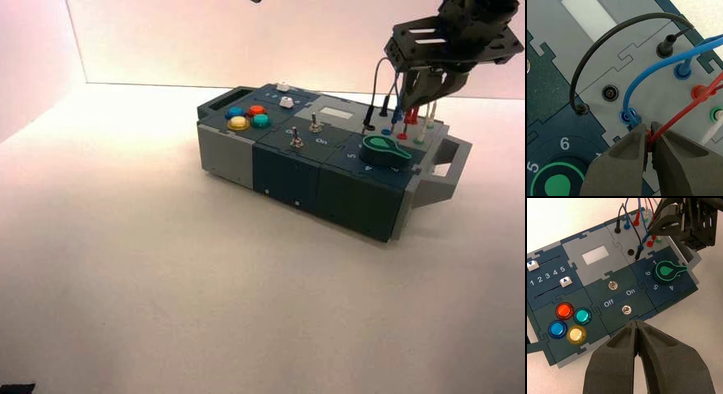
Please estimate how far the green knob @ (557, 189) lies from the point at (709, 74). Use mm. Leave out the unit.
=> 144
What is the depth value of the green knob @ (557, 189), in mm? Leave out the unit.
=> 168
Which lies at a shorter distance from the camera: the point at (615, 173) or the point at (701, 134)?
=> point at (615, 173)
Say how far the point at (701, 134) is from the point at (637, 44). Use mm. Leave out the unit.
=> 90
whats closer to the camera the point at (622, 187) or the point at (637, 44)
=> point at (622, 187)
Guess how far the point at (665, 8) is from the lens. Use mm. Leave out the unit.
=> 190
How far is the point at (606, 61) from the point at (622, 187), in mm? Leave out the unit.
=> 134
